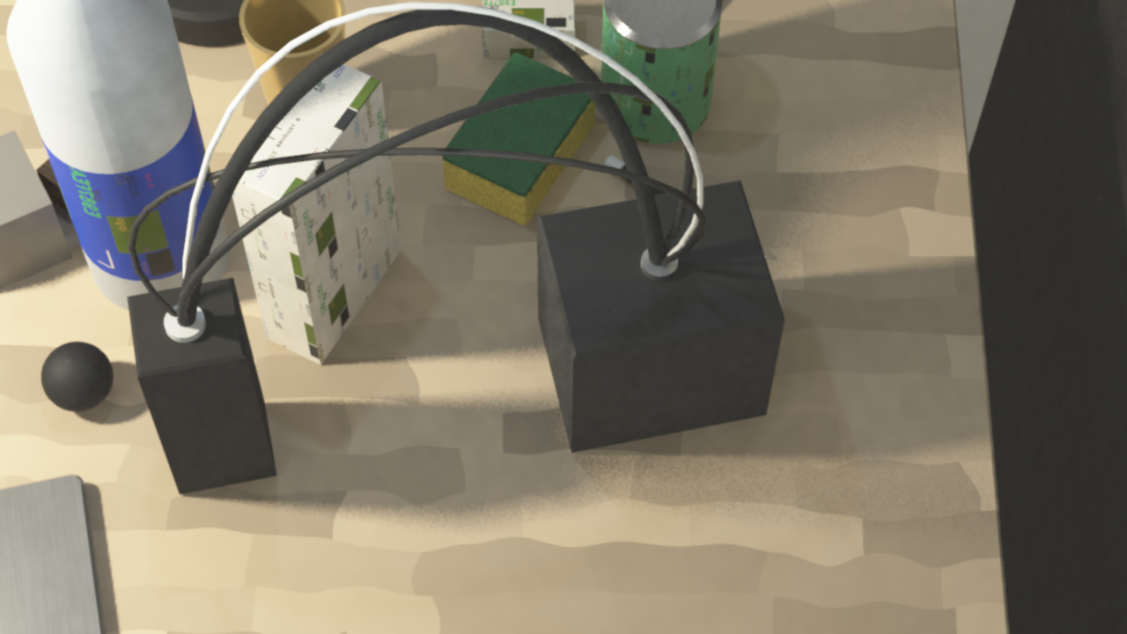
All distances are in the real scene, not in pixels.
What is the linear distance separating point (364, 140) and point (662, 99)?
205 mm

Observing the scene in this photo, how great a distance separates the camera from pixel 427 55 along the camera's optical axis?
4.577 feet

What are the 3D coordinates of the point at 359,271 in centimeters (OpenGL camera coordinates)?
(-12.5, 2.8, -126.3)

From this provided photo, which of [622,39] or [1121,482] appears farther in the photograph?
[1121,482]

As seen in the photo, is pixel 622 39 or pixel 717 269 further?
pixel 622 39

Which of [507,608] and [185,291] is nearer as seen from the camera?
[185,291]

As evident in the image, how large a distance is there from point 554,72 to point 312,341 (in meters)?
0.244

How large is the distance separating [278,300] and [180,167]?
0.101m

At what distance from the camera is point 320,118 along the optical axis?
3.764ft

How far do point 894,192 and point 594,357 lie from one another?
0.297 m

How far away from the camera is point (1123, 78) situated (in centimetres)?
143.3

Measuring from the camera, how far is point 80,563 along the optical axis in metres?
1.191

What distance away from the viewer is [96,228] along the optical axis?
121.2cm

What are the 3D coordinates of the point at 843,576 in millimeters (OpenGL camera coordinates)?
(164, -151, -1202)

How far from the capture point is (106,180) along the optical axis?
116.3cm

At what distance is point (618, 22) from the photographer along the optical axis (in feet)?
4.173

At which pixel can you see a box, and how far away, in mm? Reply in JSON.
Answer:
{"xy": [327, 225], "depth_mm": 1183}

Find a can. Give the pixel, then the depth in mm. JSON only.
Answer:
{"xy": [662, 61], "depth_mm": 1277}

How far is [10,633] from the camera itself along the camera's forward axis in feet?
3.835
